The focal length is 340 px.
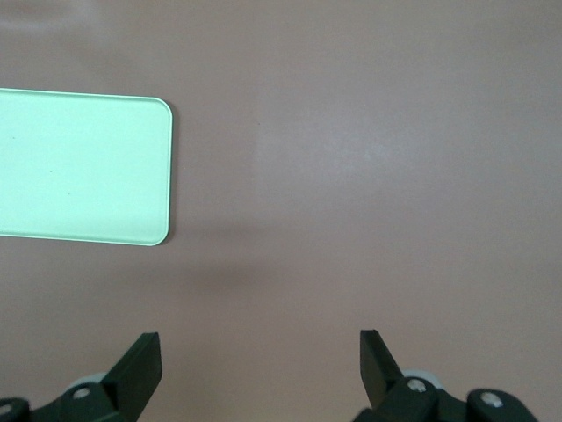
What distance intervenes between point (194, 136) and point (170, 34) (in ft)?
0.597

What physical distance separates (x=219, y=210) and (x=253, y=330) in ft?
0.767

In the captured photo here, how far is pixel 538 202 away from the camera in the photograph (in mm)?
604

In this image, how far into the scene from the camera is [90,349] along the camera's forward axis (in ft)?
2.135

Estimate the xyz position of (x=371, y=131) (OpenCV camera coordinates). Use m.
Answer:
(0.155, -0.143, 0.601)

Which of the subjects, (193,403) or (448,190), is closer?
(448,190)

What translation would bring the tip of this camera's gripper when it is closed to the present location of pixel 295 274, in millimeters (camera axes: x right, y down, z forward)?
(34, 55, 464)

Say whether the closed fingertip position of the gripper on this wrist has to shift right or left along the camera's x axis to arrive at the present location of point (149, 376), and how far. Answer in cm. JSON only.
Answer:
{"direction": "left", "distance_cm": 4.3}

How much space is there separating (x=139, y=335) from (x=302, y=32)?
2.071 ft

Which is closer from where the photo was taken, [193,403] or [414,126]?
[414,126]

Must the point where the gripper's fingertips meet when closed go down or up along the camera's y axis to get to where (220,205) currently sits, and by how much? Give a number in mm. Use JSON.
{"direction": "up", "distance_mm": 73}

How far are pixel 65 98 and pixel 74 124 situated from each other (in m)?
0.047

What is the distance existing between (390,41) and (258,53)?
0.230 metres

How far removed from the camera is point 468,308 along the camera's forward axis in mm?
625

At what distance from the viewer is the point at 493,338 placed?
0.628m

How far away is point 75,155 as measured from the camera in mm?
614

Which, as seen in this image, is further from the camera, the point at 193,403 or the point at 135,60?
the point at 193,403

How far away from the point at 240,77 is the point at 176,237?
1.019ft

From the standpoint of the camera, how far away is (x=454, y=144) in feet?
1.965

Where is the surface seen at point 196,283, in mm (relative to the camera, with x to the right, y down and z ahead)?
(-162, 133, 634)

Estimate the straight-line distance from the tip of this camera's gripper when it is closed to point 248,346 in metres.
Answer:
0.520

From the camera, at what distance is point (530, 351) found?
2.063 ft

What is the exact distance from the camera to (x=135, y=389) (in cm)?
12.3

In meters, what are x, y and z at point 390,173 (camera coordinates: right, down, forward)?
(0.191, -0.069, 0.606)

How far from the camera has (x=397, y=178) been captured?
0.607 m
